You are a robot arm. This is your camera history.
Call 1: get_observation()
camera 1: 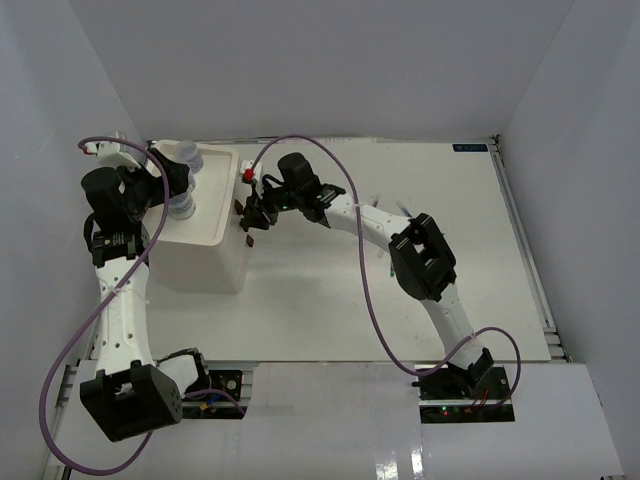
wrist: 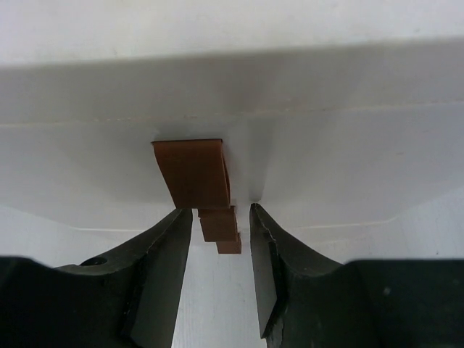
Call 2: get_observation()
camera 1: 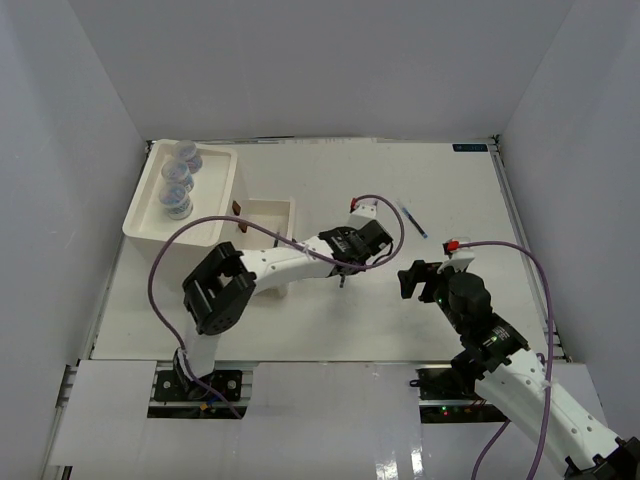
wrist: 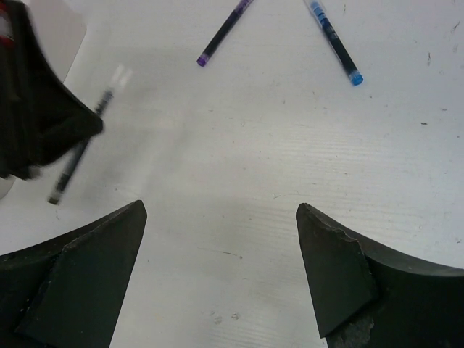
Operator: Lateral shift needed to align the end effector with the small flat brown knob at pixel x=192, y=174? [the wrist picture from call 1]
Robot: 0.3 in left
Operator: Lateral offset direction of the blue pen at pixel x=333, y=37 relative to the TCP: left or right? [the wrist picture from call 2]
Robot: right
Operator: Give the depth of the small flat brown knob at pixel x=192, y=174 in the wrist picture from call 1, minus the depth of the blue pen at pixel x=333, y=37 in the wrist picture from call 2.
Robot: -7.7 in
